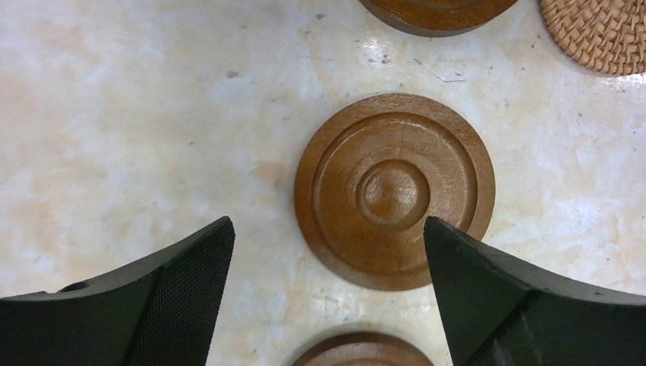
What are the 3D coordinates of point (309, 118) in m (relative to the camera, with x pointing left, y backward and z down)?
(0.010, -0.183, -0.036)

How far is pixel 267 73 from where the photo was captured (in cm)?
17.8

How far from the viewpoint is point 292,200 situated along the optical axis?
0.190 meters

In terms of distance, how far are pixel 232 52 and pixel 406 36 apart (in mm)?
94

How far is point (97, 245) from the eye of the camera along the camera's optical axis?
0.192m

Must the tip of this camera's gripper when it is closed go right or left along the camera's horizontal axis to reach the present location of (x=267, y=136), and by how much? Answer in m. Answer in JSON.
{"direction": "left", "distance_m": 0.034}

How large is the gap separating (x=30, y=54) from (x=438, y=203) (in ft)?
0.768

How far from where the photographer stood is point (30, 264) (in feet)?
0.633

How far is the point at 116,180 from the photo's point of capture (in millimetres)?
186

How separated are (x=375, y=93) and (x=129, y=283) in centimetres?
14.7

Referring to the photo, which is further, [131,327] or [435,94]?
[435,94]

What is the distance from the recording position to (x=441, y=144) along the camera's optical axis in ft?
0.580

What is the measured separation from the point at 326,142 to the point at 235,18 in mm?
82

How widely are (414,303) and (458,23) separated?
0.527ft

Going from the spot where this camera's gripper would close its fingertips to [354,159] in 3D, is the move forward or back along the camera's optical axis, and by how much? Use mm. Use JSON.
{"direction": "forward", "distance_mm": 28}

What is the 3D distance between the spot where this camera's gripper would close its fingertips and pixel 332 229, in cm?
3.5

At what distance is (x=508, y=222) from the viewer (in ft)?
0.639

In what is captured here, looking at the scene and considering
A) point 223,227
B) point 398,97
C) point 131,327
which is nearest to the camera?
point 131,327

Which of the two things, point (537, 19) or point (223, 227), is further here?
point (537, 19)

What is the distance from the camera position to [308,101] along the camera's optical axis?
181 mm

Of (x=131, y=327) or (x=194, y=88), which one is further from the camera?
(x=194, y=88)

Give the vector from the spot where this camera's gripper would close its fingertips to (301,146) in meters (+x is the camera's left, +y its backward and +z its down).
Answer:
(0.015, -0.036, -0.040)

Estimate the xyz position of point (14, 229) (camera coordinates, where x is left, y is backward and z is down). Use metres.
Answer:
(0.182, -0.189, 0.027)

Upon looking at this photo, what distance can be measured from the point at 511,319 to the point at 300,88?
0.145 metres

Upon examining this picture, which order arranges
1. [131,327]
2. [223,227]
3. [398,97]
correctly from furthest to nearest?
[398,97] > [223,227] > [131,327]

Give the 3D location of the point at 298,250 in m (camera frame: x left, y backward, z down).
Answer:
(0.018, -0.195, 0.040)

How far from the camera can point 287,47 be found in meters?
0.176
